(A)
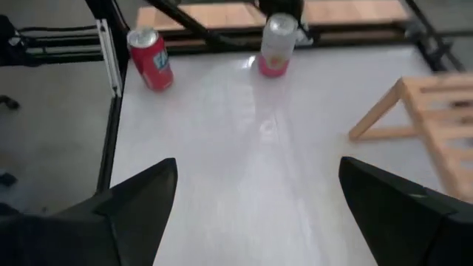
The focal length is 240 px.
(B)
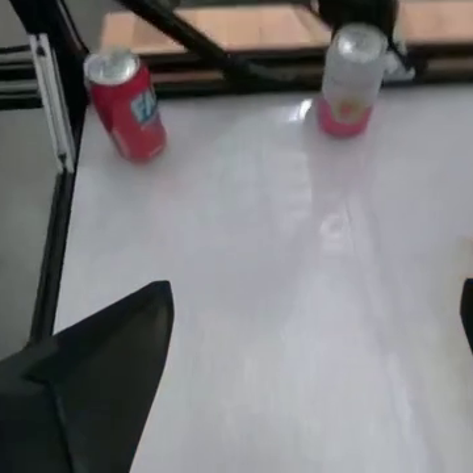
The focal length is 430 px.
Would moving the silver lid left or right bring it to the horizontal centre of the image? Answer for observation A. right
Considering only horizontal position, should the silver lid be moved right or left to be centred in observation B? right
